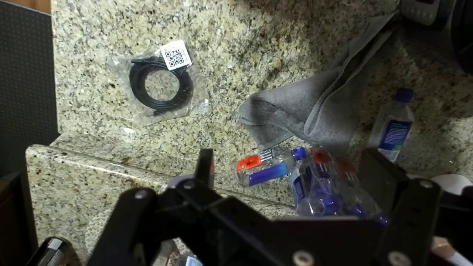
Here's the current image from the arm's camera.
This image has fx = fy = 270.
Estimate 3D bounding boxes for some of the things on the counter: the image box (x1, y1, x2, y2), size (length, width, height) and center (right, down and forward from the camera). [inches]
1. gray cloth: [238, 13, 397, 154], [13.8, 7.2, 4.6], [7.0, -2.3, 22.1] in
2. clear plastic bag: [109, 40, 210, 125], [7.2, 6.6, 1.2], [-6.7, -4.0, 23.7] in

